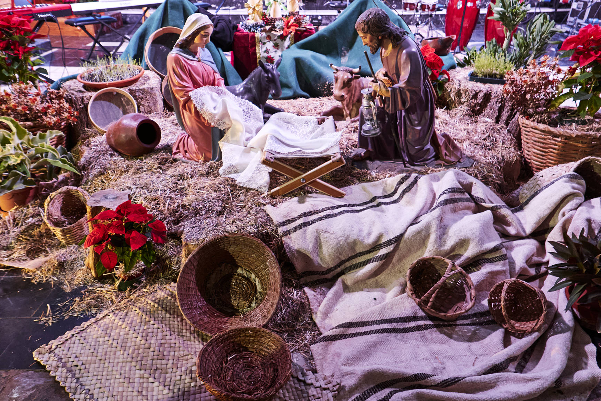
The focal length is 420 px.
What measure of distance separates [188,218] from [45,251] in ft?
4.16

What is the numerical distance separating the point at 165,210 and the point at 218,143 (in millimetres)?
799

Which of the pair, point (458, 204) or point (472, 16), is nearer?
point (458, 204)

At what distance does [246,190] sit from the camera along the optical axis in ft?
11.4

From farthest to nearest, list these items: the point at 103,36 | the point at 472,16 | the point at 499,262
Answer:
the point at 103,36, the point at 472,16, the point at 499,262

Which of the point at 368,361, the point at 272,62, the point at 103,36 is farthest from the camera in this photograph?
the point at 103,36

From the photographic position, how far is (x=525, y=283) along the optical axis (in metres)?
2.66

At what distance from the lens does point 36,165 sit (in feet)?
11.8

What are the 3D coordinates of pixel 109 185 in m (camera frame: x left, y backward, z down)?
(1.71, -3.70, -0.14)

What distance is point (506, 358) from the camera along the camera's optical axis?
7.91 feet

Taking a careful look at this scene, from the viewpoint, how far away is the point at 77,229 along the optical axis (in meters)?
3.32

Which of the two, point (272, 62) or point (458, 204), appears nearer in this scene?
point (458, 204)

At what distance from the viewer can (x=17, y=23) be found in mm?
3993

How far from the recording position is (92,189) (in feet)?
12.4

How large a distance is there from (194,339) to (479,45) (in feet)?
28.4

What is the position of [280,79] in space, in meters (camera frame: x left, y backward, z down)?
(0.28, -5.80, -1.69)

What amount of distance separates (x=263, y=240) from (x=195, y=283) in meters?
0.62

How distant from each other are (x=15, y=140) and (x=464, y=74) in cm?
486

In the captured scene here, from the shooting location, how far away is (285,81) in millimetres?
5727

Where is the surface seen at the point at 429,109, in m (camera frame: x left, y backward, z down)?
(-1.07, -3.48, -0.75)

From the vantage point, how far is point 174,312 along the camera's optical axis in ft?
9.04

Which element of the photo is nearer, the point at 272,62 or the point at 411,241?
the point at 411,241

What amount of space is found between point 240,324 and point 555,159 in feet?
10.6
